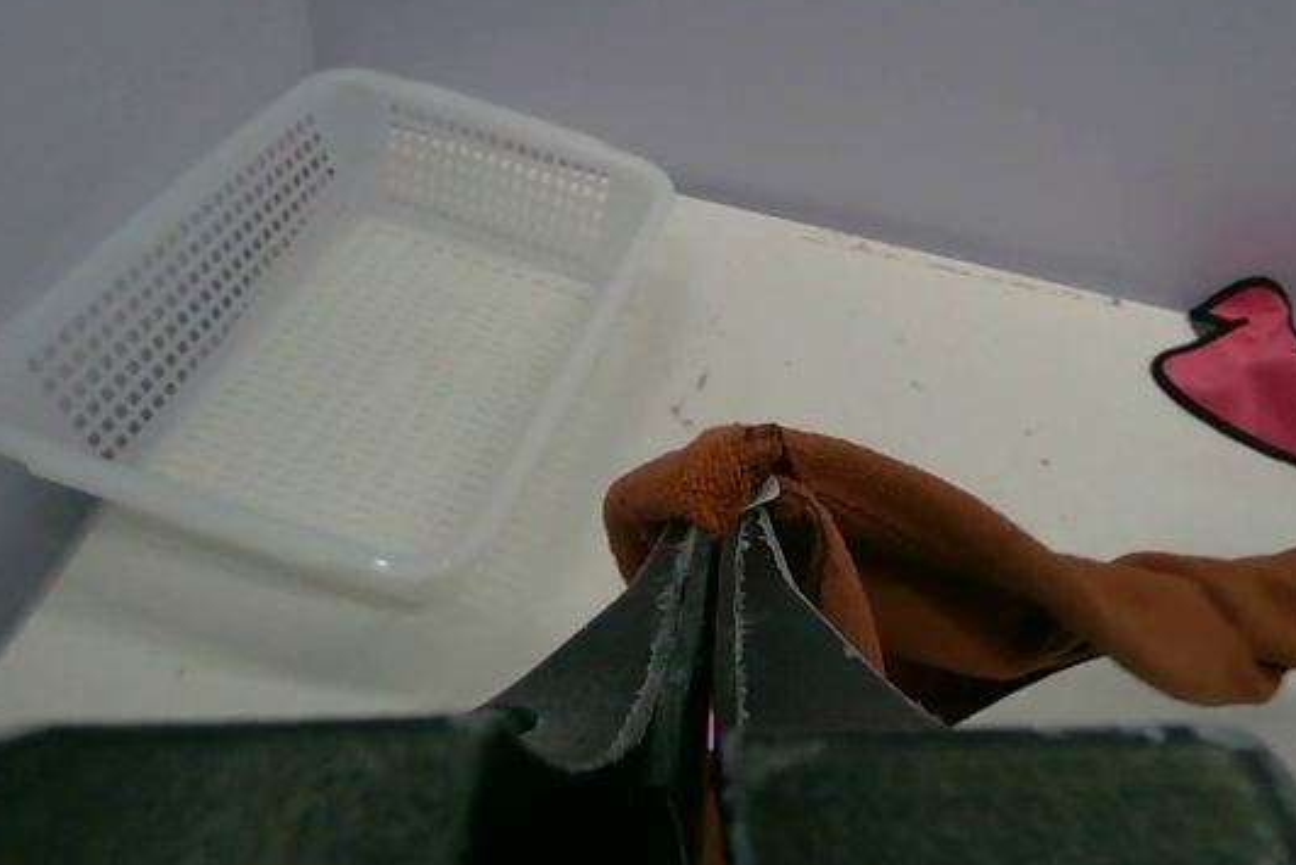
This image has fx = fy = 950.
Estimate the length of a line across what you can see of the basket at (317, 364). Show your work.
Real size ≈ 26.3 cm
Opposite edges: (118, 234), (569, 403)
Size in pixels = sqrt((569 - 118)^2 + (403 - 234)^2) = 482 px
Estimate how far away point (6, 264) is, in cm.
46.3
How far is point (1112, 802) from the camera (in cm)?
3.2
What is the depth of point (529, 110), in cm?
76.6
